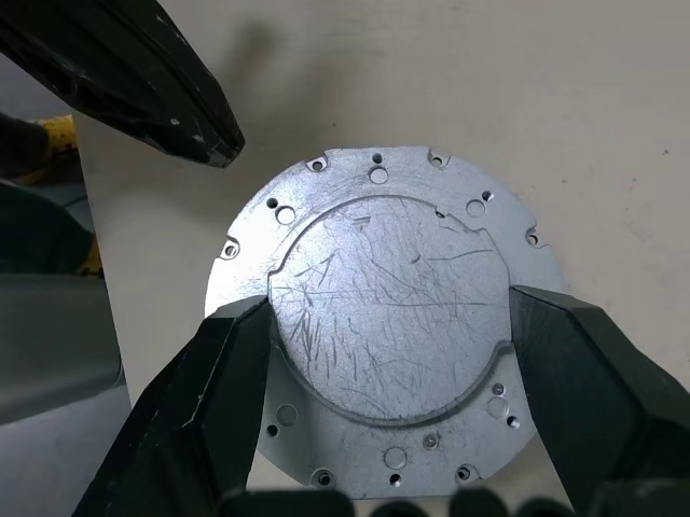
Q: Distance of the surface at x=245, y=59 from the lens?
1. 8.3 cm 2. 16.7 cm
A: 2
Q: Distance of the surface at x=249, y=394 from the lens?
1. 11.8 cm 2. 8.1 cm
A: 2
Q: Distance of the surface at x=215, y=157 from the lens?
1. 11.7 cm 2. 2.8 cm 3. 5.7 cm 4. 1.4 cm
A: 1
Q: Distance of the surface at x=471, y=280 from the lens?
1. 5.3 cm 2. 10.1 cm 3. 37.6 cm 4. 19.5 cm
A: 2
Q: Distance of the surface at x=283, y=149 from the lens?
1. 15.9 cm 2. 26.8 cm
A: 1
Q: Distance of the surface at x=362, y=236 from the lens?
1. 48.9 cm 2. 10.4 cm 3. 22.5 cm
A: 2
Q: Say the depth of the surface at x=56, y=49.
1. 8.6 cm 2. 6.1 cm
A: 1
